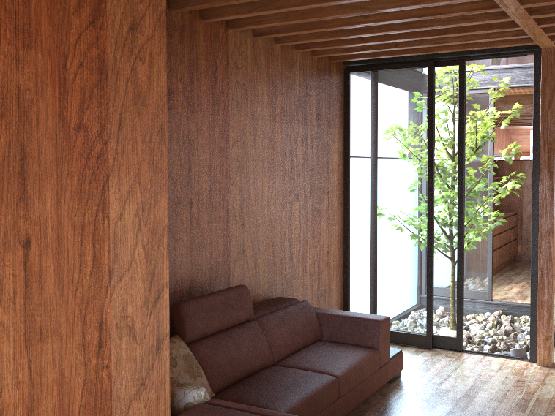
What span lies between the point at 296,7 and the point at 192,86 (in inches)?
29.0

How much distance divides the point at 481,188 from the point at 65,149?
175 inches

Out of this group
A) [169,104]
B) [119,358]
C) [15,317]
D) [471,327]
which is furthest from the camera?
[471,327]

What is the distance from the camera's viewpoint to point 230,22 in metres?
3.94

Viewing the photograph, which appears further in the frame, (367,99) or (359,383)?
(367,99)

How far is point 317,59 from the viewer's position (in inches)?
196

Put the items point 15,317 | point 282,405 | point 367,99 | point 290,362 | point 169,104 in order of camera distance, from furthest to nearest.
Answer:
point 367,99 > point 290,362 > point 169,104 > point 282,405 > point 15,317

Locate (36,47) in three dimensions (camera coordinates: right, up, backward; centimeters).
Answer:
(-64, 43, -174)

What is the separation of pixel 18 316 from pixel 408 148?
392 centimetres

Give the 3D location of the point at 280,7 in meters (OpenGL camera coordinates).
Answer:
(0.01, 1.07, -3.44)

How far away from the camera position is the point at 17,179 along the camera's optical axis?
5.59 feet

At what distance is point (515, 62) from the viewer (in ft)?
21.9

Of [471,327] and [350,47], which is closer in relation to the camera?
[350,47]

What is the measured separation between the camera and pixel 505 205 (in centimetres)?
1000

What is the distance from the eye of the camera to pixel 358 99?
5353 millimetres

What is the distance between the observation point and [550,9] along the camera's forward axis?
3.53 metres

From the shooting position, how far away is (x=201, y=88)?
3.73 m

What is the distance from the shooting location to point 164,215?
7.25 feet

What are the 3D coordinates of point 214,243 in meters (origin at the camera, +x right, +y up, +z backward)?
(-0.38, -0.21, -3.89)

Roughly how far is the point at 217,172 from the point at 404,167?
1896 mm

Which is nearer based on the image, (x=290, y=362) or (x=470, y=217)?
(x=290, y=362)

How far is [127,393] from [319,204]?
3160 millimetres

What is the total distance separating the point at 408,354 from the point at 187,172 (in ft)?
7.99
